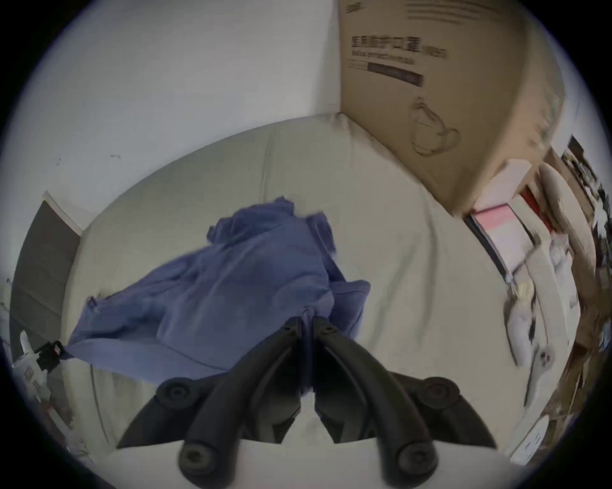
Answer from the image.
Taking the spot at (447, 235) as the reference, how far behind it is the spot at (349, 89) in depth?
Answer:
Approximately 20.3 cm.
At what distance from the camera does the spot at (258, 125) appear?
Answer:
Estimated at 55.9 cm.
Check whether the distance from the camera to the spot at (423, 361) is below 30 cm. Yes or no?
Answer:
Yes
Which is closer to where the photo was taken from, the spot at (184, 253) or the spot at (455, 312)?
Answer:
The spot at (455, 312), I think.
